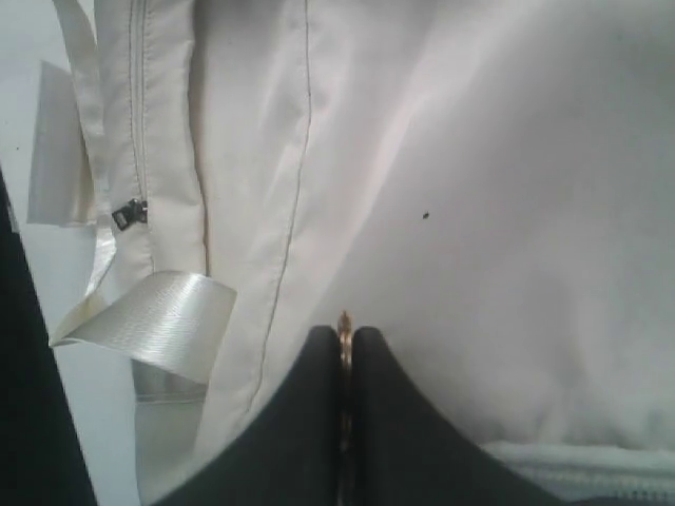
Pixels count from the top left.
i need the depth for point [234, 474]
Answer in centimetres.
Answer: That's 6.6 centimetres.
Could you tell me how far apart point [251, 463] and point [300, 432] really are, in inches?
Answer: 0.4 inches
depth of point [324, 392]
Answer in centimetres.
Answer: Maybe 8.9 centimetres.
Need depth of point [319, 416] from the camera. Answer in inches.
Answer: Close to 3.2 inches.
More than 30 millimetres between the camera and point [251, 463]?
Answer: Yep.
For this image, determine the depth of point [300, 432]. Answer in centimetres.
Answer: About 7.6 centimetres.
